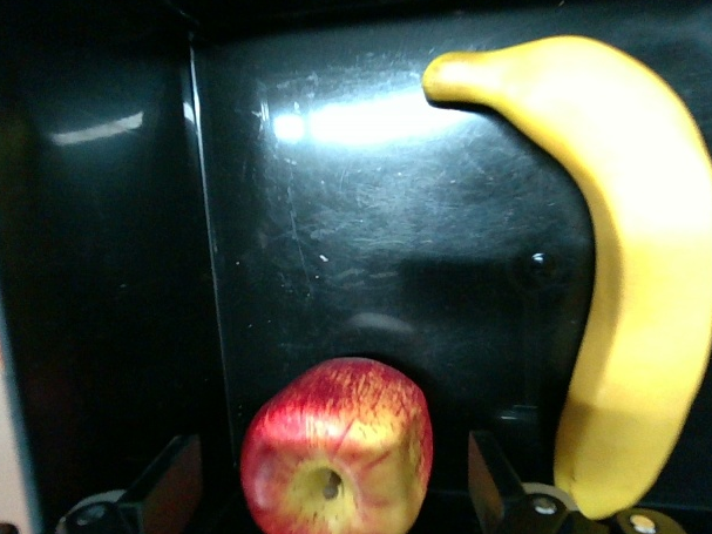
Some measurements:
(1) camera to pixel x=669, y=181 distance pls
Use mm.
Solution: 142 mm
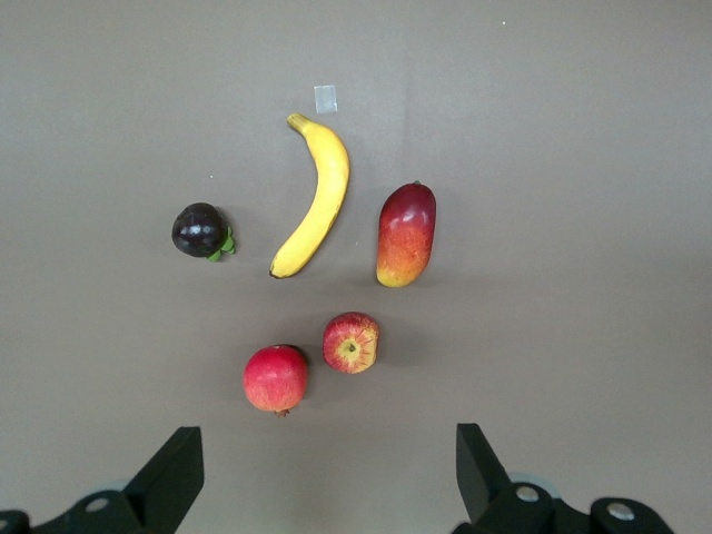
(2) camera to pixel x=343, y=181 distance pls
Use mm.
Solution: 482 mm
